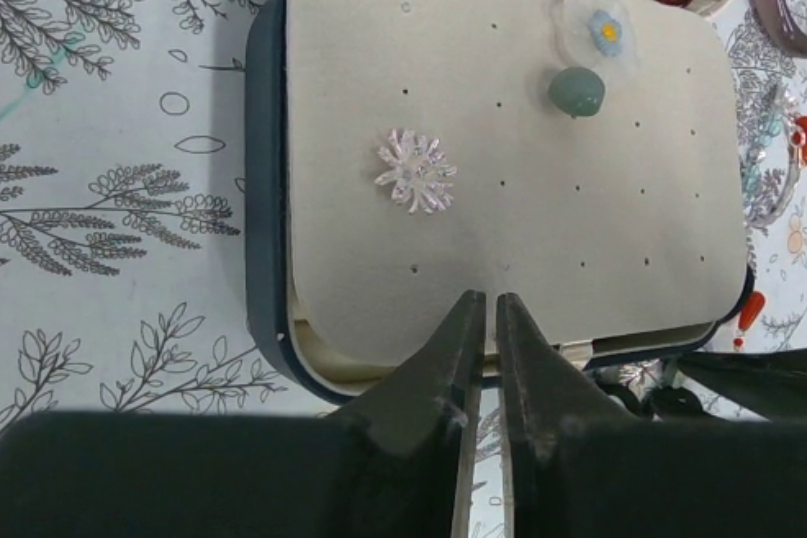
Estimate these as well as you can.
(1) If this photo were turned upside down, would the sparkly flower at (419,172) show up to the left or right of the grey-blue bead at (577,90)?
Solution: Right.
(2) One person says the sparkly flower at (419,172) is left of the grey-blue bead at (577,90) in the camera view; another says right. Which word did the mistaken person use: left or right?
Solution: Right.
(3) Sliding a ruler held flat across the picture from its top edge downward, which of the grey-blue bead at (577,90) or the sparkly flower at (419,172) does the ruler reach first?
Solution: The grey-blue bead.
